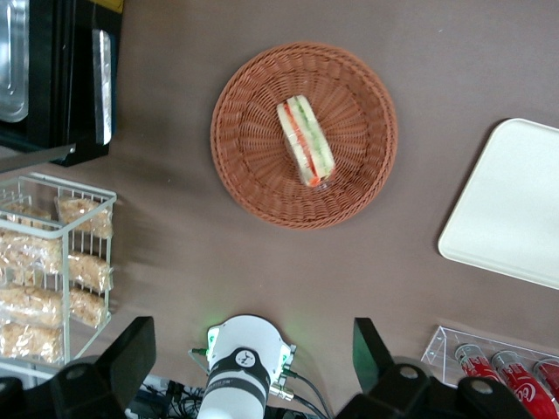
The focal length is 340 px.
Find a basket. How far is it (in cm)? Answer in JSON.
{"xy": [253, 174], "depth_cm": 60.5}
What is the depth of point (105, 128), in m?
0.496
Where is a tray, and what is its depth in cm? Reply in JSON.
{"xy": [514, 210], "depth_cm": 59.6}
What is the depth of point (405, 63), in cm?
52.9
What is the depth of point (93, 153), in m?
0.555
